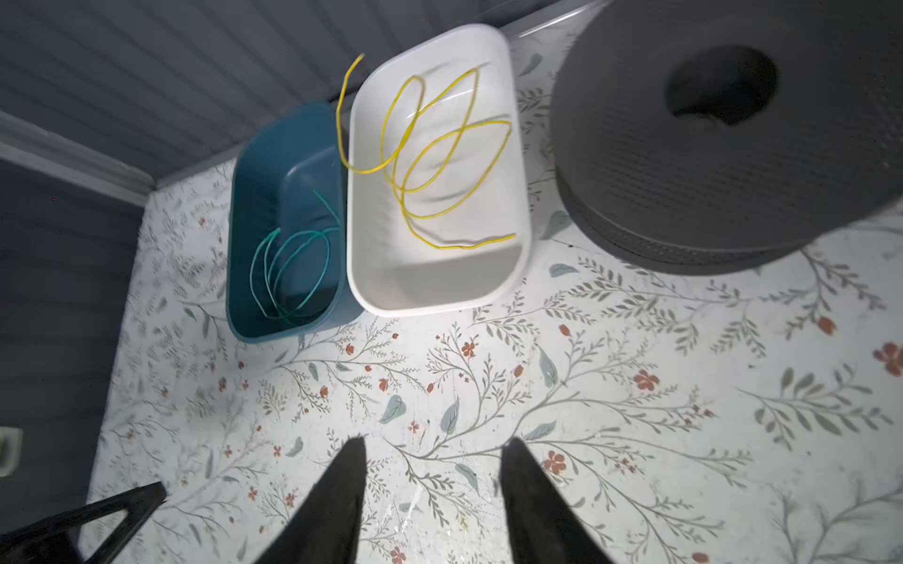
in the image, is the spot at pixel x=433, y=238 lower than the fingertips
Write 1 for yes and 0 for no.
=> 0.
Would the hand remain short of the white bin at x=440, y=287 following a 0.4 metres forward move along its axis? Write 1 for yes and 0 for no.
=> 0
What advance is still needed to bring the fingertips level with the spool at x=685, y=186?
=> About 13.1 centimetres, forward only.
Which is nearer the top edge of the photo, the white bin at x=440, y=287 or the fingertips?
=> The white bin at x=440, y=287 is closer to the top edge than the fingertips.
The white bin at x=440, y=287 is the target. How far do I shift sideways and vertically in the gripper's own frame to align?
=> Move 0.9 centimetres to the right and 6.6 centimetres down.
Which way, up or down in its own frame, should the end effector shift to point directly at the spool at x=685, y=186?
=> In the gripper's frame, the vertical direction toward the spool at x=685, y=186 is up.
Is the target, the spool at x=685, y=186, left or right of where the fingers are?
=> Right for the spool at x=685, y=186.
